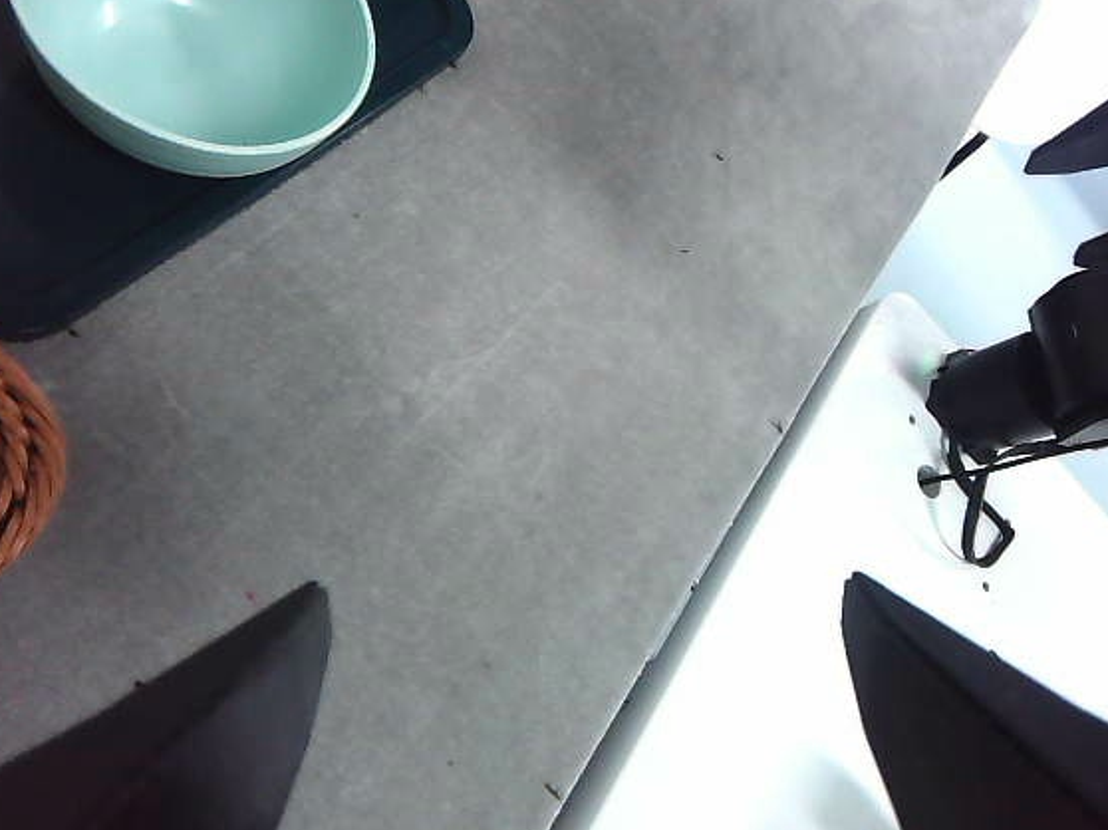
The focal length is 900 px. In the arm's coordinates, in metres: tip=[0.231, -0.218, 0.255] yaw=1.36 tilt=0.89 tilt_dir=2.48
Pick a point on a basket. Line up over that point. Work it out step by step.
Basket: pixel (2, 445)
Going straight down, the gripper lands at: (276, 717)
Offset right in the picture ≈ -0.091 m
Offset up in the picture ≈ 0.063 m
Picture right, in the arm's axes = (cos(yaw), sin(yaw)) = (cos(1.36), sin(1.36)) = (0.209, 0.978)
Picture up, in the arm's axes = (-sin(yaw), cos(yaw)) = (-0.978, 0.209)
Move = offset right × picture right + offset up × picture up = -0.091 × (0.209, 0.978) + 0.063 × (-0.978, 0.209) = (-0.081, -0.076) m
Goal = tip + move = (0.231, -0.218) + (-0.081, -0.076) = (0.150, -0.294) m
Distance to move = √((-0.081)² + (-0.076)²) = 0.111 m
Lined up already (within 0.02 m)? 0.111 ≥ 0.02, so no
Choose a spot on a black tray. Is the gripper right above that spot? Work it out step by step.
Black tray: pixel (50, 221)
Going straight down, the gripper lands at: (276, 717)
Offset right in the picture ≈ -0.101 m
Offset up in the picture ≈ 0.160 m
Picture right, in the arm's axes = (cos(yaw), sin(yaw)) = (cos(1.36), sin(1.36)) = (0.209, 0.978)
Picture up, in the arm's axes = (-sin(yaw), cos(yaw)) = (-0.978, 0.209)
Move = offset right × picture right + offset up × picture up = -0.101 × (0.209, 0.978) + 0.160 × (-0.978, 0.209) = (-0.178, -0.065) m
Goal = tip + move = (0.231, -0.218) + (-0.178, -0.065) = (0.053, -0.283) m
Distance to move = √((-0.178)² + (-0.065)²) = 0.189 m
Lined up (within 0.02 m)? 0.189 ≥ 0.02, so no
